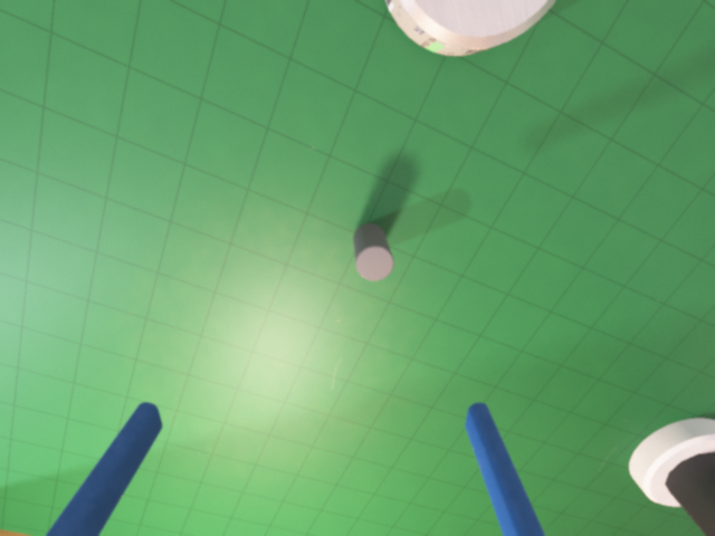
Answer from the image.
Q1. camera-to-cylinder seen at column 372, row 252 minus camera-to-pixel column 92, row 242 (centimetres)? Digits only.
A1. -3.3

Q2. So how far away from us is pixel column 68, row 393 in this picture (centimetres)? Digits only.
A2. 27.5

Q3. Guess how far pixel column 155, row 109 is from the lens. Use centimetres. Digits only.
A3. 20.0

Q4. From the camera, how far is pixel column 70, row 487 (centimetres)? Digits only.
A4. 31.5

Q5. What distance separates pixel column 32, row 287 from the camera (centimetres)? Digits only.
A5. 23.9

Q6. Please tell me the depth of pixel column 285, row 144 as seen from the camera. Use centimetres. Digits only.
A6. 21.1

